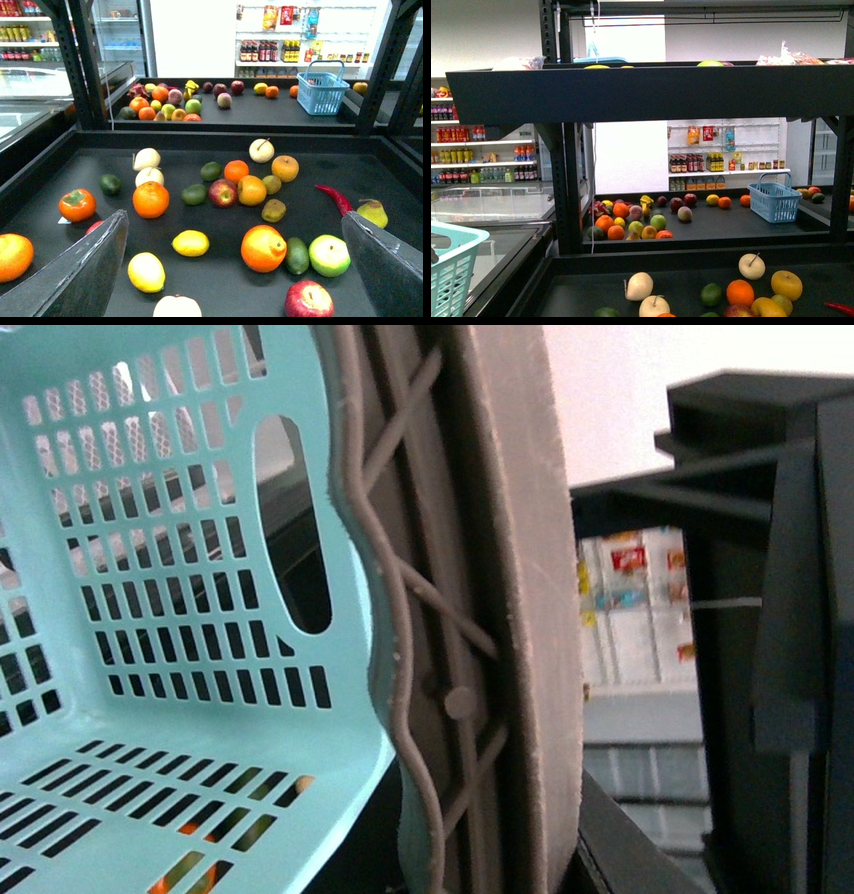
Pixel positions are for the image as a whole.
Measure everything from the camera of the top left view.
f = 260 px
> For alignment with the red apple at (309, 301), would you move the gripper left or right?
For the red apple at (309, 301), it's right.
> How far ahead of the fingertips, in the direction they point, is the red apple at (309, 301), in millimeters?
184 millimeters ahead.
